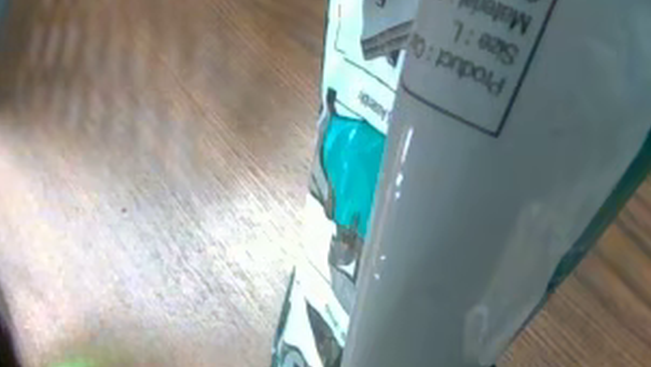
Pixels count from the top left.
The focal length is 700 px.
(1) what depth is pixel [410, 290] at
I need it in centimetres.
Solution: roughly 7.2 centimetres
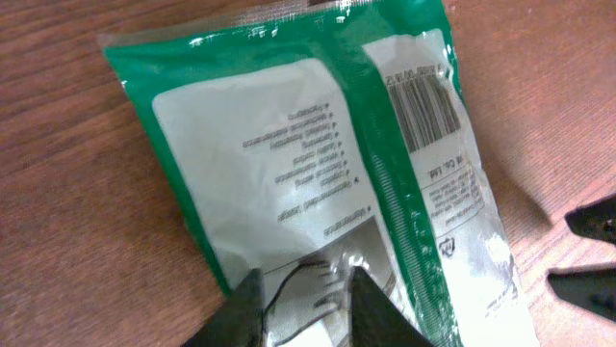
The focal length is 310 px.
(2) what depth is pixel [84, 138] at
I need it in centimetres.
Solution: roughly 10.1 centimetres
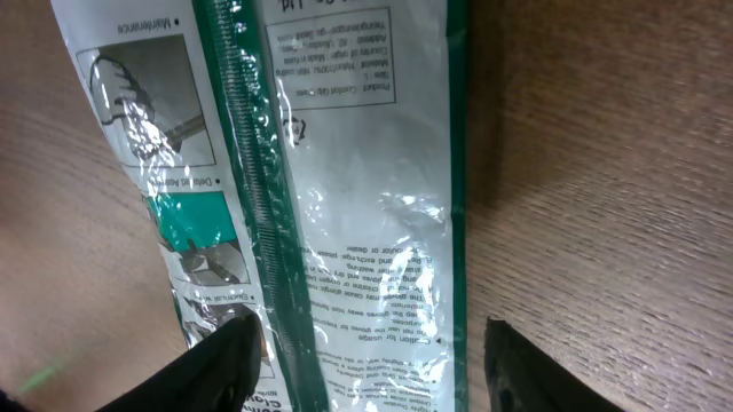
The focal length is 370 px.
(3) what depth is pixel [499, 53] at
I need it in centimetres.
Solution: roughly 9.6 centimetres
